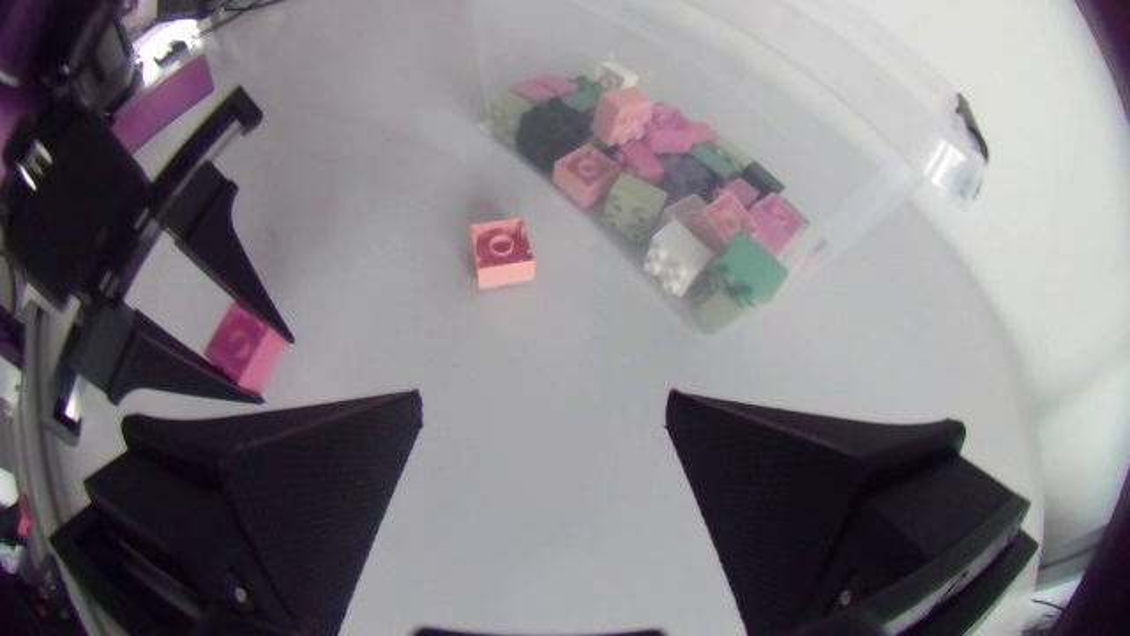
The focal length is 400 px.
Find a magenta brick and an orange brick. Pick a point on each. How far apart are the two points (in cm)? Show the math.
Magenta brick: pixel (246, 345), depth: about 14.4 cm
Orange brick: pixel (504, 251), depth: about 22.1 cm
Gap in the image plane: about 12.2 cm
Depth gap = 22.1 - 14.4 = 7.7 cm
Distance = sqrt(gap in the image plane^2 + depth gap^2) = sqrt(12.2^2 + 7.7^2) = 14.4 cm
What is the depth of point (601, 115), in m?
0.184
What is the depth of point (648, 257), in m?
0.232
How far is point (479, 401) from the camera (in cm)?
19.5
